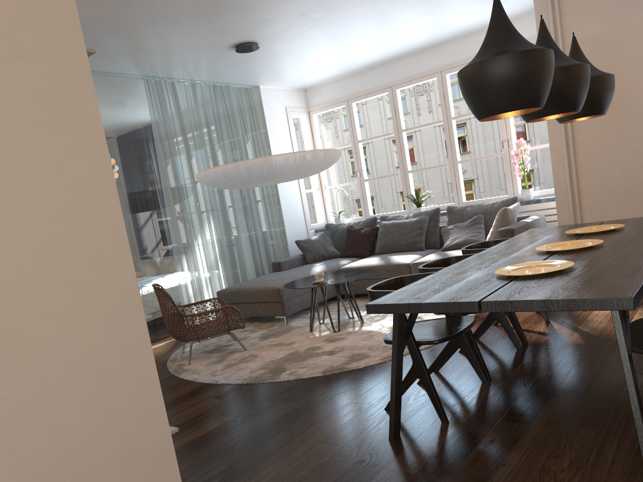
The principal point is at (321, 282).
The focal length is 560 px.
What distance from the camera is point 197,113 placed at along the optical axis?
637cm

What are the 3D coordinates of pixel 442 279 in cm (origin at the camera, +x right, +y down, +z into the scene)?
(62, -2, 285)

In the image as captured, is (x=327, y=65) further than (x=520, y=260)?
Yes

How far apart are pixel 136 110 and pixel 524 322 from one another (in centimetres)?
430

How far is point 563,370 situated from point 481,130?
61.0m

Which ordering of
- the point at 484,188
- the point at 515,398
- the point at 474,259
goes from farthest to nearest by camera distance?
the point at 484,188, the point at 474,259, the point at 515,398

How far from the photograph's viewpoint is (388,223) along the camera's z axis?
6737 mm

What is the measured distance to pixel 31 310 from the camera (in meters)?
0.82

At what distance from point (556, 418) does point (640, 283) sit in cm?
84

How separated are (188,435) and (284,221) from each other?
181 inches

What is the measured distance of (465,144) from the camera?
61.0 metres

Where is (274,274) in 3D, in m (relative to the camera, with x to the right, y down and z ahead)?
(-0.56, -0.10, 6.53)

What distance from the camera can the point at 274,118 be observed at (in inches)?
291

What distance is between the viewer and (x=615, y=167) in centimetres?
497

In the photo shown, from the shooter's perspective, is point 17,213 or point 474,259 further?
point 474,259

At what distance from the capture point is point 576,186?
16.9 ft

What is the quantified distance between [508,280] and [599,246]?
32.9 inches

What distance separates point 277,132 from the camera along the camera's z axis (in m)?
7.44

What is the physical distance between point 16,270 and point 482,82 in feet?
6.88

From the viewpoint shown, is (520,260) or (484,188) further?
(484,188)

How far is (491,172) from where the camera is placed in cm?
5972

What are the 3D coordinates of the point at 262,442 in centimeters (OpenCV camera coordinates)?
(-31, 83, 290)

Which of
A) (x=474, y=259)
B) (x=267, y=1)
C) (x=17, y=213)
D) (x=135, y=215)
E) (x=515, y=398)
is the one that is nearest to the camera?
(x=17, y=213)
